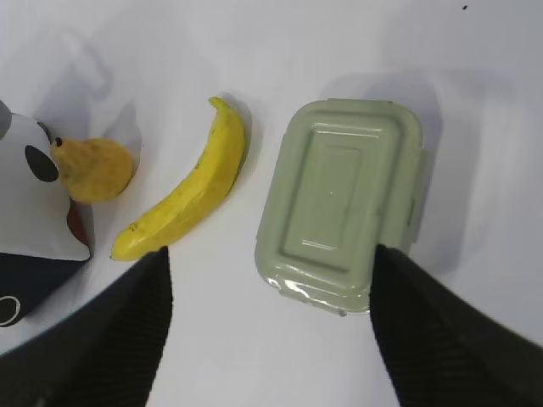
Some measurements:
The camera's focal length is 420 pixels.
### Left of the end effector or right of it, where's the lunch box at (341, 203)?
Right, that's it.

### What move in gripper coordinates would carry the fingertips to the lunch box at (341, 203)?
The gripper should go 5.1 cm right, 5.2 cm down and 14.8 cm forward.

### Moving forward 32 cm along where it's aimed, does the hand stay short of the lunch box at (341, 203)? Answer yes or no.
No.

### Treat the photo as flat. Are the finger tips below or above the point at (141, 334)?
The finger tips appear above the point at (141, 334) in the photo.

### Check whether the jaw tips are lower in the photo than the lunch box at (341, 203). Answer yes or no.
Yes.

